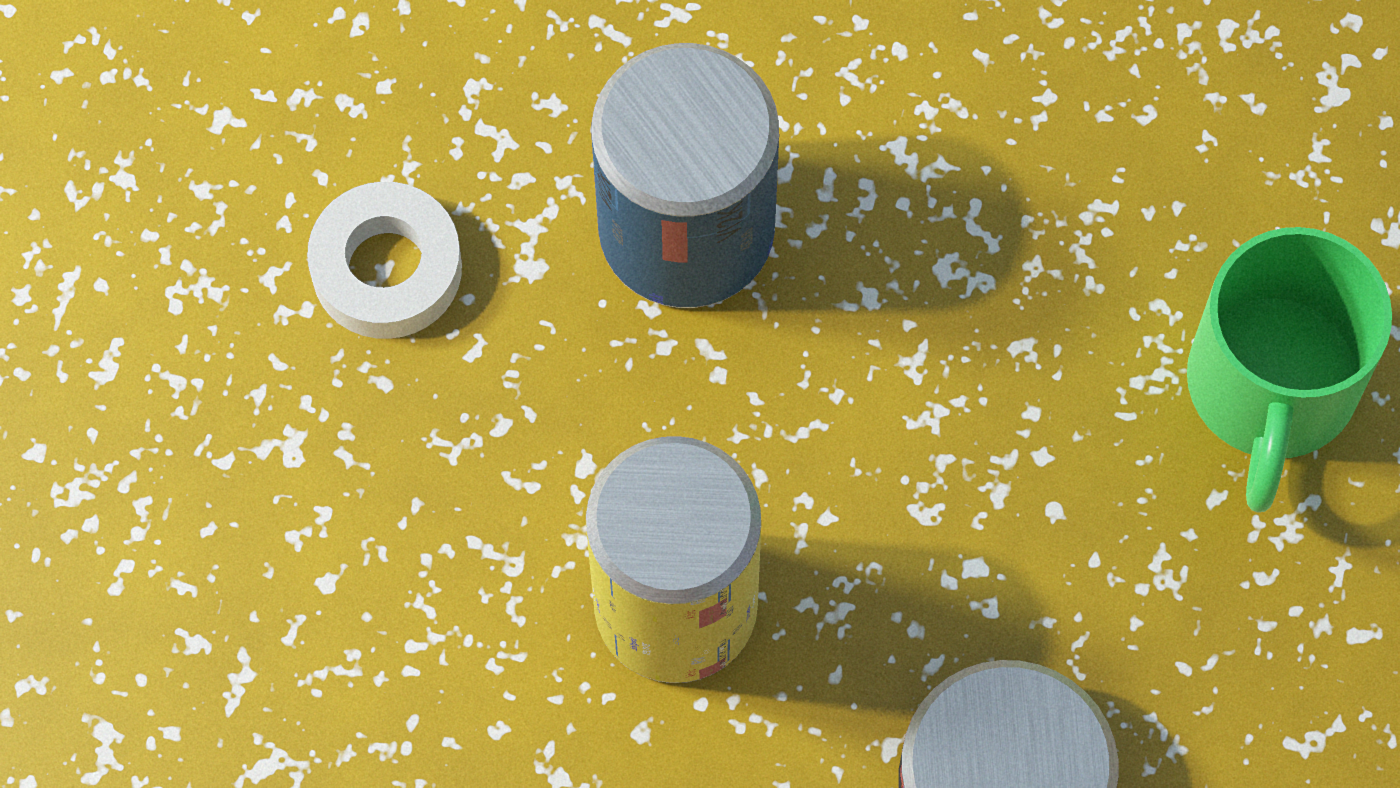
In camera coordinates, the point at (x=761, y=150) has a depth of 149 cm.
The z-distance from the camera to the can near (x=674, y=558) is 142 cm.
The estimated depth of the mug near (x=1289, y=340) from the camera is 158 cm.
The camera sees the point at (x=707, y=492) at a depth of 143 cm.
The camera sees the point at (x=1250, y=384) at a depth of 150 cm.
Along the camera's viewing axis, the point at (x=206, y=290) is 159 cm out.
